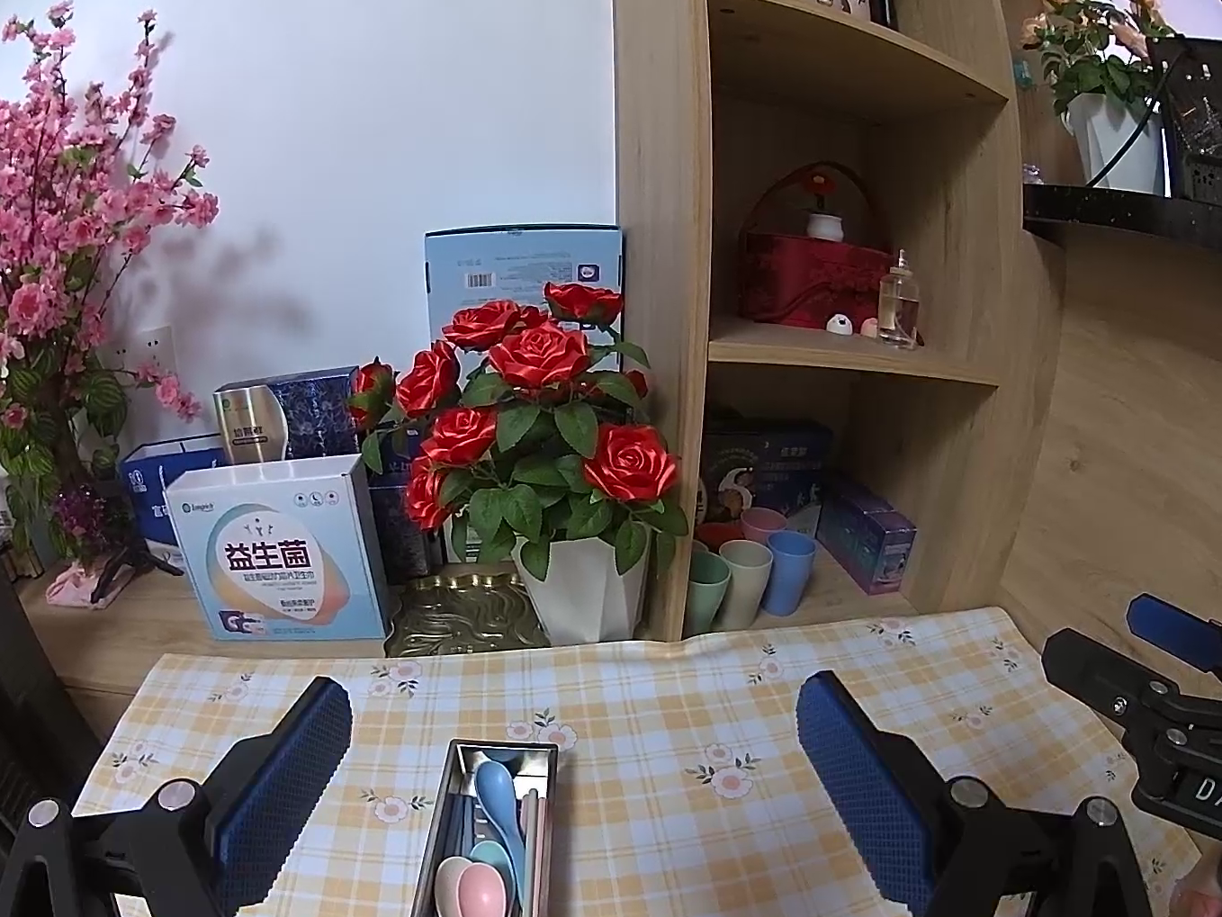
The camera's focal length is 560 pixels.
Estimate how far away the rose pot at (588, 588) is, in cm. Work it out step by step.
Actual size ≈ 13.0 cm
Edge pixels: (530, 596), (645, 585)
Apparent size = √((645 − 530)² + (596 − 585)²) = 116 px
Depth = focal length × actual size ÷ apparent size = 560 × 13.0 ÷ 116 = 62.8 cm
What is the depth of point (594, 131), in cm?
68.3
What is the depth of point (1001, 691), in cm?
51.1
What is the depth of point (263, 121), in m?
0.606
